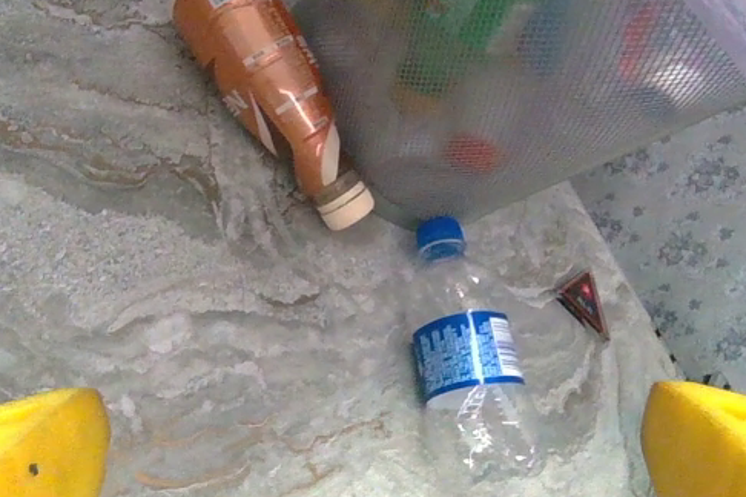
For an observer way out past the small red triangle marker at (579,292) and the blue label at (467,348), facing the camera, which would be the foreground object, the blue label at (467,348) or the small red triangle marker at (579,292)? Answer: the small red triangle marker
If the small red triangle marker at (579,292) were turned to face the orange-brown bottle at (241,31), would it be facing to the right or left in the photo? Answer: left
If a grayscale depth render shows close things white and distant things black, which would be blacker, the blue label at (467,348) or the small red triangle marker at (579,292)? Answer: the small red triangle marker
To slip past the orange-brown bottle at (241,31) without contact, should the gripper travel along the left or right part of the frame? Answer: right
A tray lid slides in from the camera's right side. Which is hidden first: the small red triangle marker at (579,292) or the blue label at (467,348)? Answer: the small red triangle marker
With pixel rows counted downward from the top edge, which has the larger row number, the orange-brown bottle at (241,31) or the small red triangle marker at (579,292)? Answer: the small red triangle marker
